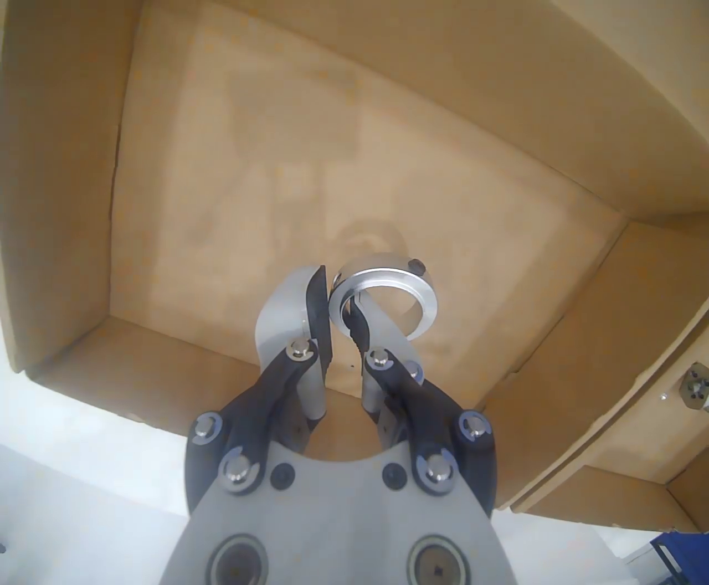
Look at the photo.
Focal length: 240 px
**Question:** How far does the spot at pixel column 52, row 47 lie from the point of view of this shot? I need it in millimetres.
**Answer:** 98 millimetres

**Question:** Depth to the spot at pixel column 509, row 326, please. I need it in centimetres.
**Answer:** 19.8 centimetres

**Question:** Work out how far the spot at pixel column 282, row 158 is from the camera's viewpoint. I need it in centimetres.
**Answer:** 14.9 centimetres

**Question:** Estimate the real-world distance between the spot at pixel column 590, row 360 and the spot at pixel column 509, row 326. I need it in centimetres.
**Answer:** 4.9 centimetres

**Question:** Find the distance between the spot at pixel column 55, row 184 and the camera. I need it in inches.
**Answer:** 4.5 inches

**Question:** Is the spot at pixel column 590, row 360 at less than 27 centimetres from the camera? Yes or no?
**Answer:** yes

